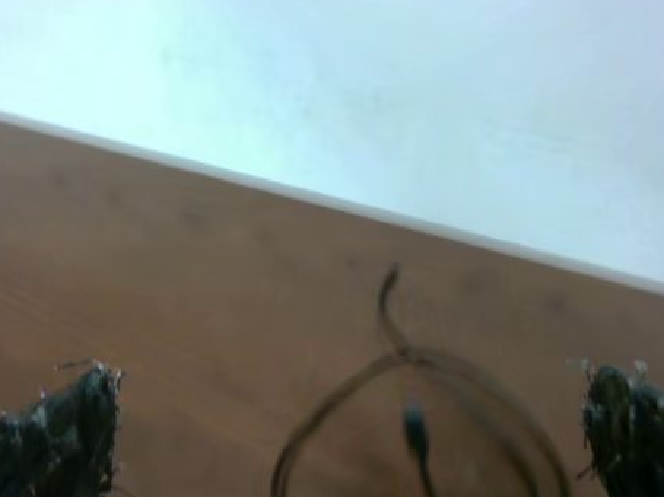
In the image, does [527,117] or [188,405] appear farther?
[527,117]

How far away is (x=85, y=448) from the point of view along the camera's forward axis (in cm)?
9.0

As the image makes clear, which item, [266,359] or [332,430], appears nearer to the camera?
[332,430]

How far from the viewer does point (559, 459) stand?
356 mm

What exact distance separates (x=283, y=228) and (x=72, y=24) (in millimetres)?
379

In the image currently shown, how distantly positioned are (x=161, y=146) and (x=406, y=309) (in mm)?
413

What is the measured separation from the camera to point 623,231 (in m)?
0.515

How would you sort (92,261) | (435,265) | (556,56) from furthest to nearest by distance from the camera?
(435,265) → (92,261) → (556,56)

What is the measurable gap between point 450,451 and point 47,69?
0.690m

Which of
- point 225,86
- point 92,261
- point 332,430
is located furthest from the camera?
point 225,86

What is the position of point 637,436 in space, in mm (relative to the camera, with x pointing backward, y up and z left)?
(-74, -30, -48)

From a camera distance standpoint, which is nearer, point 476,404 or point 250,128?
point 476,404

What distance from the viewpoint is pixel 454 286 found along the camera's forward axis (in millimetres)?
508

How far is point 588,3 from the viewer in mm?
418

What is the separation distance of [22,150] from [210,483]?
21.92 inches

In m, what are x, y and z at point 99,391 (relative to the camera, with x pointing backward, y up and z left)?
(-0.096, -0.029, 0.047)

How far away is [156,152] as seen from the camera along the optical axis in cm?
66.4

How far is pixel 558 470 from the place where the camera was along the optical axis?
349 millimetres

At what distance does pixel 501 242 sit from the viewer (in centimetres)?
56.9

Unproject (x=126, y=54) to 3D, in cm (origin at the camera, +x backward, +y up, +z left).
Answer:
(-59.7, 24.6, 26.0)

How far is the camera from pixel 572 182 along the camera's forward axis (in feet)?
1.660

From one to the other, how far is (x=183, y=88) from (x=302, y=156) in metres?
0.174

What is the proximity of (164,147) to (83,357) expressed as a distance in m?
0.352
